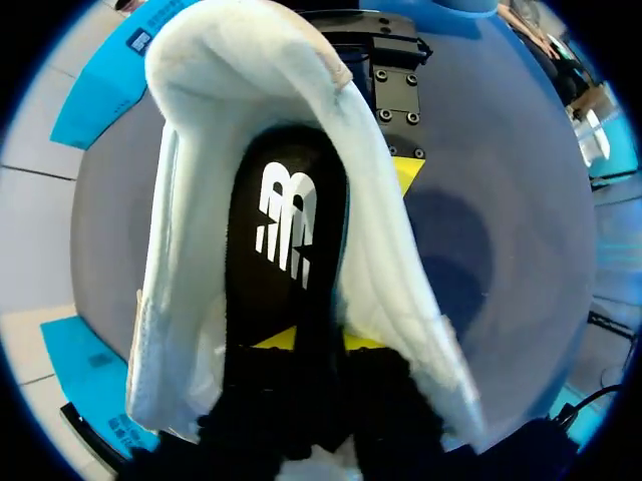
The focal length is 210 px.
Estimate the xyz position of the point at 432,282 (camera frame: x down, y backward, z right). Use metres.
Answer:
(0.024, -0.122, 0.073)

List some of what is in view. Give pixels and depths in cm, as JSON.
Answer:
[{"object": "insole", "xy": [291, 231], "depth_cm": 10.5}]

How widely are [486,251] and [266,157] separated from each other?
15.3cm

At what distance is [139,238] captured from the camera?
0.164m

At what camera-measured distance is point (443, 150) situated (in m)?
0.120

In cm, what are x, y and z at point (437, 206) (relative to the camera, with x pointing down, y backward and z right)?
(-2.5, -12.2, 7.7)

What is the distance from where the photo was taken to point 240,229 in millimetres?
106

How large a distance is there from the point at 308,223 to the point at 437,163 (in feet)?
0.325

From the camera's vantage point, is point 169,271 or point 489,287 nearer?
point 169,271

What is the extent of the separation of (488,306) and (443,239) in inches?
2.51

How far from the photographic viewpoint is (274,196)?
0.340 ft

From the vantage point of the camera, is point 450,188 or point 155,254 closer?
point 155,254

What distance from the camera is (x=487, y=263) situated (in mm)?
115

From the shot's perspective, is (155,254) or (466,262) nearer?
(155,254)

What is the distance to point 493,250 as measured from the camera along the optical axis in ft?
0.373

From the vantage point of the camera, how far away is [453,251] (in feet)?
0.392

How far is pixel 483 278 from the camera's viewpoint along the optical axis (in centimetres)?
11.5

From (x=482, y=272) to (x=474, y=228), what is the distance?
31 millimetres
